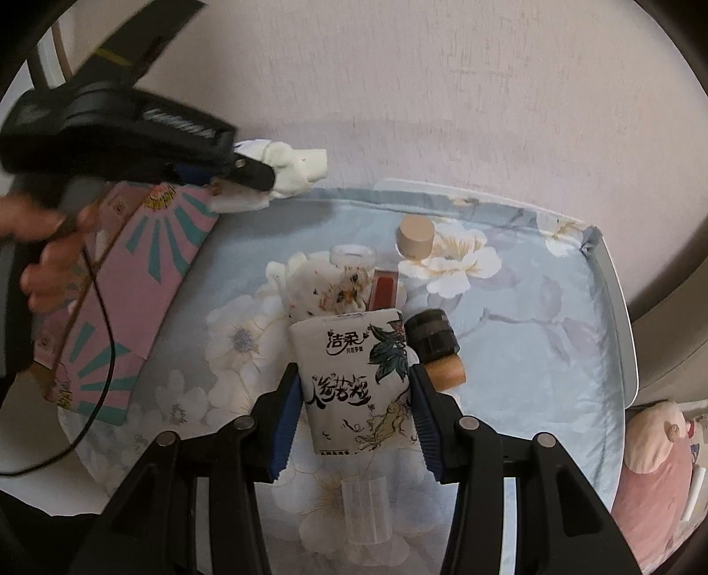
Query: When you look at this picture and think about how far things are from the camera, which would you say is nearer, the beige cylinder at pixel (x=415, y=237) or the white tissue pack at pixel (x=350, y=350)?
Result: Pretty sure it's the white tissue pack.
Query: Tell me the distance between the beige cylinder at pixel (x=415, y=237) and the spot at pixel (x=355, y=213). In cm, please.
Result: 8.5 cm or so.
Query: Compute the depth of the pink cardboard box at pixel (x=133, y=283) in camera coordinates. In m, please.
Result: 0.190 m.
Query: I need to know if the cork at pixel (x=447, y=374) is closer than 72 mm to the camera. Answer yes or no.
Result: No.
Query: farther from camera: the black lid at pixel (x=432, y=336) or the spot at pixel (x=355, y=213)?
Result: The spot at pixel (x=355, y=213) is more distant.
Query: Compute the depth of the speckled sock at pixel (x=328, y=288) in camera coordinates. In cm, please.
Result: Depth: 20.7 cm.
